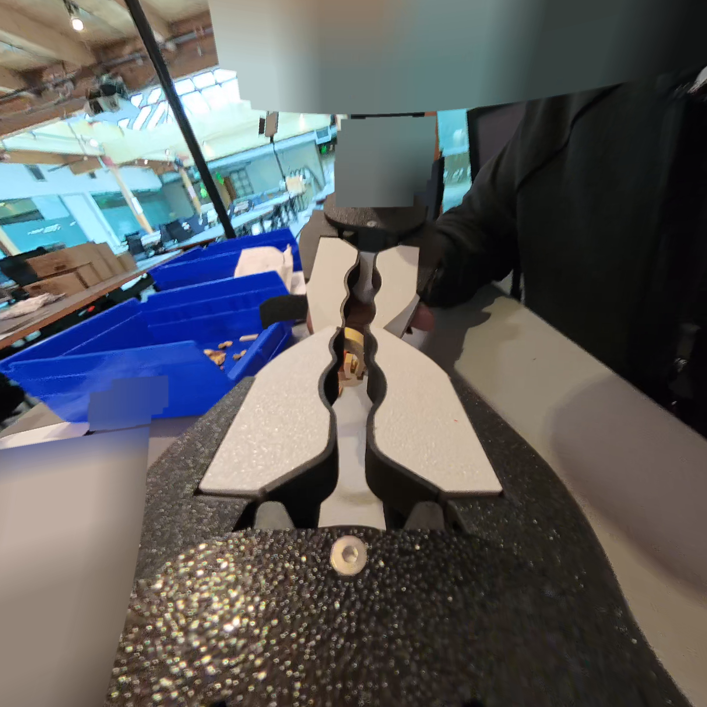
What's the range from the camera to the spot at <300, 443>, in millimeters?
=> 73 millimeters
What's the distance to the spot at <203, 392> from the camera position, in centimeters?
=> 31.5 centimeters
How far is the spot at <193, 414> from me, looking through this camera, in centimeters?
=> 34.4 centimeters
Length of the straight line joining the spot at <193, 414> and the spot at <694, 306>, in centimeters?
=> 43.7 centimeters
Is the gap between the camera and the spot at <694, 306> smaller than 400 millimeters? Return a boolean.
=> true
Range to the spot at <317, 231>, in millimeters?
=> 199 millimeters
